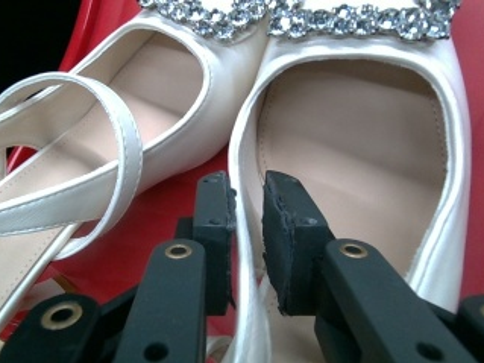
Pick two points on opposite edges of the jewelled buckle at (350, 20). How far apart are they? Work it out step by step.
Actual span ≈ 5.1 cm
Edges: (270, 20), (451, 20)
Apparent span = 451 - 270 = 181 px
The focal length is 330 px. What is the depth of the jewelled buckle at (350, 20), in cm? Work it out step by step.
Distance = focal length * actual span / apparent span = 330 * 5.1 / 181 = 9.3 cm
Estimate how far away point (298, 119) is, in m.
0.14
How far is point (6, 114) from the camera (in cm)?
13.5
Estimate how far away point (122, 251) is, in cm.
17.7
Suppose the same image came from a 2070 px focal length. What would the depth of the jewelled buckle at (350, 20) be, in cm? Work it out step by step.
Distance = focal length * actual span / apparent span = 2070 * 5.1 / 181 = 58.3 cm
